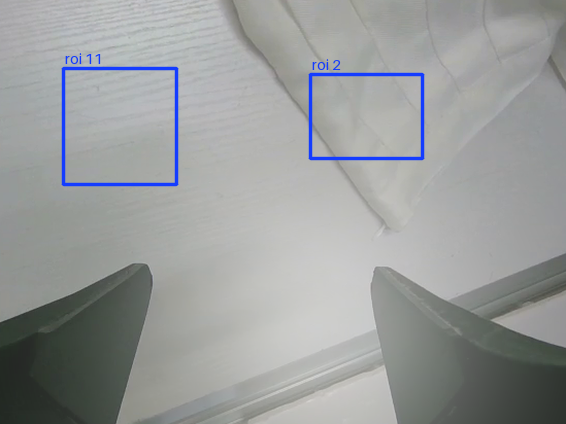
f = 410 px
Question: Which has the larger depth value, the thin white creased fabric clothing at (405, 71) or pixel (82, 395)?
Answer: The thin white creased fabric clothing at (405, 71), I'd say.

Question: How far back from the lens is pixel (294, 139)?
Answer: The camera is 10.4 inches from pixel (294, 139).

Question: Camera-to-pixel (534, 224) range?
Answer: Approximately 13.5 inches.

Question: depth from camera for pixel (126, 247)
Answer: The depth is 9.4 inches.

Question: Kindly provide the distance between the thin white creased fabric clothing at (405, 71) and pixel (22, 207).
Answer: 10.0 inches

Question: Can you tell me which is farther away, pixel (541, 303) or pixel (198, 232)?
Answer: Pixel (541, 303).

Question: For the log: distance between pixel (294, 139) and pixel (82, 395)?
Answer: Close to 7.8 inches.

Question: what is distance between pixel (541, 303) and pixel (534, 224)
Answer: Looks like 2.8 inches.

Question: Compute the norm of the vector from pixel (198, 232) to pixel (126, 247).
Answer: My estimate is 1.7 inches.

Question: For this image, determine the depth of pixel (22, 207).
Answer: It's 8.6 inches away.

